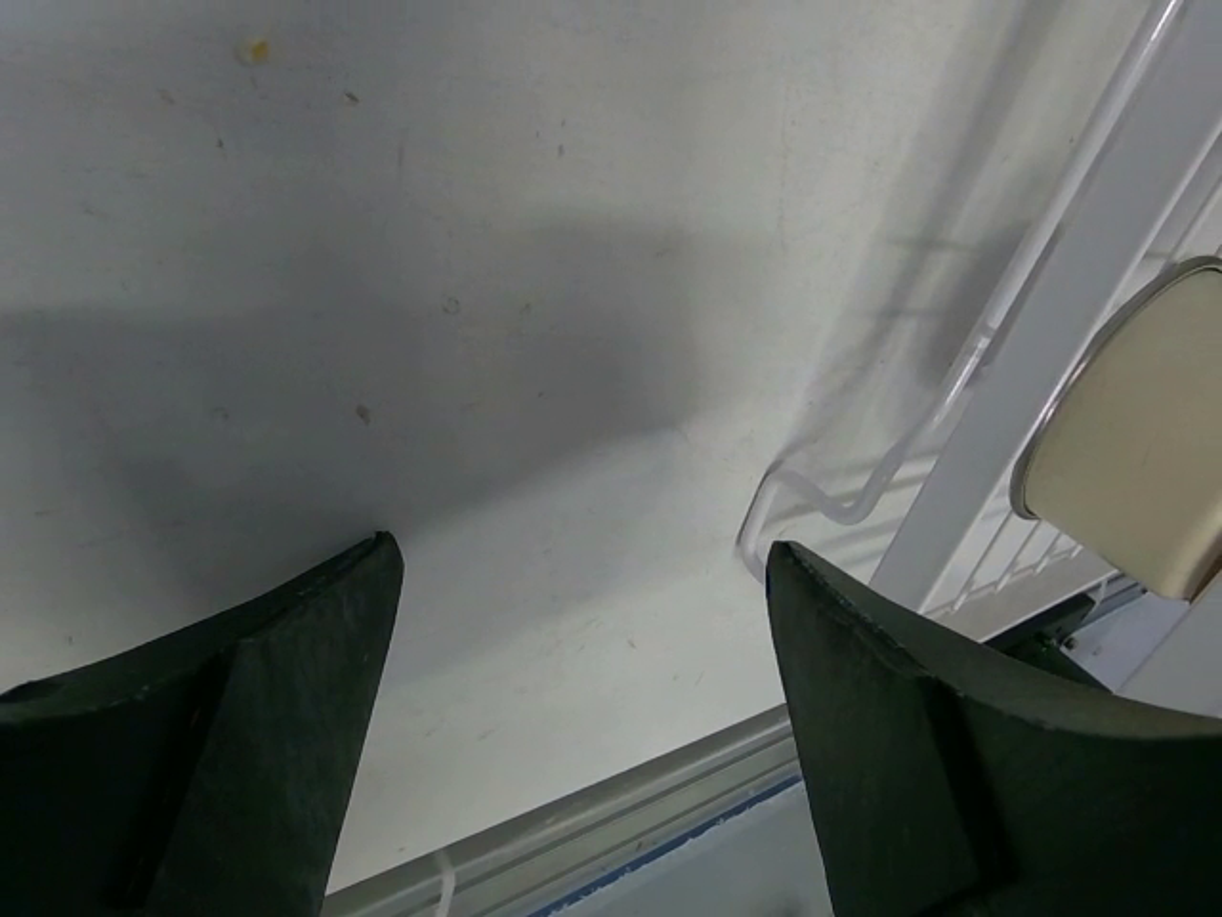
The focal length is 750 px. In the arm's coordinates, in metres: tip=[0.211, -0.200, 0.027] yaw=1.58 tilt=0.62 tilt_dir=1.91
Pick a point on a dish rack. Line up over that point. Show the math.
Dish rack: pixel (1131, 211)
Going straight down, the gripper lands at: (526, 491)
Offset right in the image ≈ 0.094 m
Offset up in the image ≈ 0.061 m
Image right, in the arm's axes = (cos(yaw), sin(yaw)) = (cos(1.58), sin(1.58)) = (-0.009, 1.000)
Image up, in the arm's axes = (-sin(yaw), cos(yaw)) = (-1.000, -0.009)
Move = offset right · image right + offset up · image up = 0.094 · (-0.009, 1.000) + 0.061 · (-1.000, -0.009) = (-0.062, 0.093) m
Target = tip + move = (0.211, -0.200) + (-0.062, 0.093) = (0.149, -0.107) m
Distance to move = √((-0.062)² + 0.093²) = 0.112 m
Lined up before moving (within 0.02 m)? 0.112 ≥ 0.02, so no
